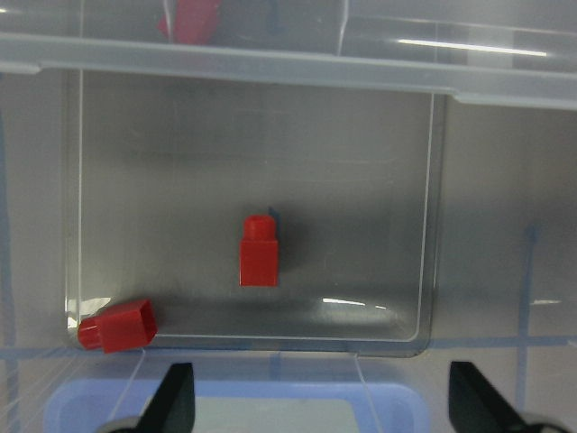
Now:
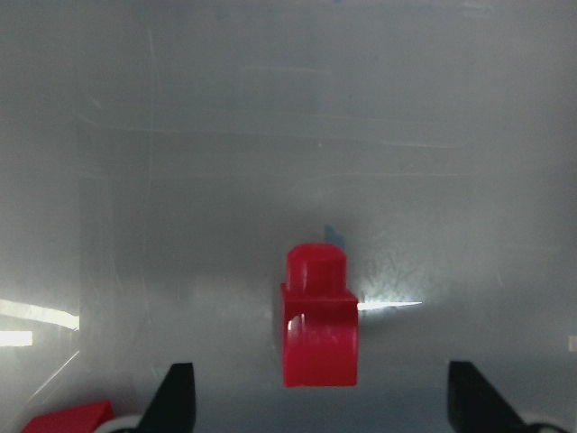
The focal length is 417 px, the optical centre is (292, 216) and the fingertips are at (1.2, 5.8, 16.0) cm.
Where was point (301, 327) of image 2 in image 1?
[248, 255]
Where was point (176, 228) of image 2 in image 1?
[186, 207]
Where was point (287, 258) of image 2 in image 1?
[243, 222]
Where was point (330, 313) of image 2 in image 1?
[263, 248]
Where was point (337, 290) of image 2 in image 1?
[269, 237]
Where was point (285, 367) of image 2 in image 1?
[240, 275]
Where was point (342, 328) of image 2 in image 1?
[269, 256]
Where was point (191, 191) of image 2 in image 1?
[194, 187]
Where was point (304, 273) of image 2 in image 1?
[252, 229]
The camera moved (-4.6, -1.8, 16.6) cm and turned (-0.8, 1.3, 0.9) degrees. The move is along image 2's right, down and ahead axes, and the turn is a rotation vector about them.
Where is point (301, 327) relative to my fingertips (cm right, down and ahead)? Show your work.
In image 1: (248, 255)
Lens distortion: small
With the camera's turn undone = (248, 255) rotated by (0.8, -1.3, -0.9) degrees = (239, 250)
Disparity in y = 250 - 327 = -77 px
Pixels from centre = 250 - 216 = 34 px
Depth = (focal length × move down - pixels from centre × move ahead) / disparity = (417 × (-1.8) - 34 × 16.6) / (-77) = (-750.6 - 564.4) / (-77) = -1315 / (-77) = 17.1 cm
Right of the camera = (x - centre x) × depth / focal length = (301 - 292) × 17.1 / 417 = 0.4 cm
Down from the camera = (y - centre y) × depth / focal length = (327 - 216) × 17.1 / 417 = 4.6 cm
Offset = (right, down, depth) - fingertips = (0.4, 4.6, 17.1) - (1.2, 5.8, 16.0) = (-0.8, -1.2, 1.1) cm
Is that point where the fingertips would close? maybe
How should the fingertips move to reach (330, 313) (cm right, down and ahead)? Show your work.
In image 1: (263, 248)
Lens distortion: small
With the camera's turn undone = (263, 248) rotated by (0.8, -1.3, -0.9) degrees = (254, 243)
Disparity in x = 254 - 330 = -76 px
Pixels from centre = 254 - 292 = -38 px
Depth = (focal length × move right - pixels from centre × move ahead) / disparity = (417 × (-4.6) - (-38) × 16.6) / (-76) = (-1918.2 - (-630.8)) / (-76) = -1287.4 / (-76) = 16.9 cm
Right of the camera = (x - centre x) × depth / focal length = (330 - 292) × 16.9 / 417 = 1.5 cm
Down from the camera = (y - centre y) × depth / focal length = (313 - 216) × 16.9 / 417 = 3.9 cm
Offset = (right, down, depth) - fingertips = (1.5, 3.9, 16.9) - (1.2, 5.8, 16.0) = (0.3, -1.9, 0.9) cm
Is that point where the fingertips would close? maybe
